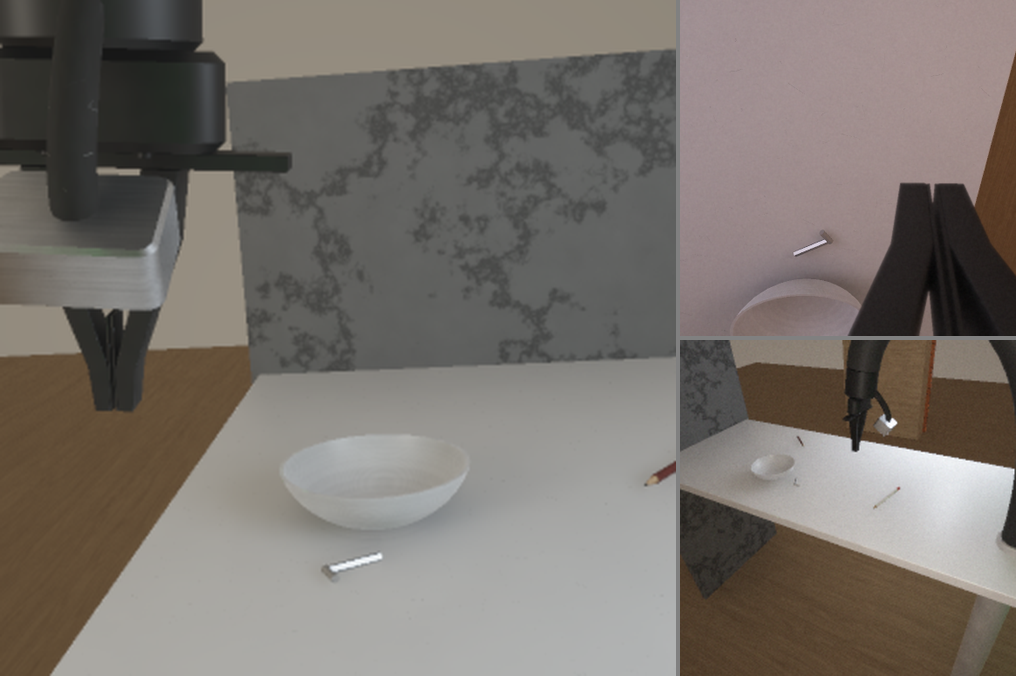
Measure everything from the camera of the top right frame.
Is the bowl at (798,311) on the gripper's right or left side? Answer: left
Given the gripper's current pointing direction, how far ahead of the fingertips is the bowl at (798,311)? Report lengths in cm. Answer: 21.7 centimetres
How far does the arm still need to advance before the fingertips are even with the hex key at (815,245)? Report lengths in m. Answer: 0.209 metres
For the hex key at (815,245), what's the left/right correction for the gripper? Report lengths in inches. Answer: 3.7 inches to the left
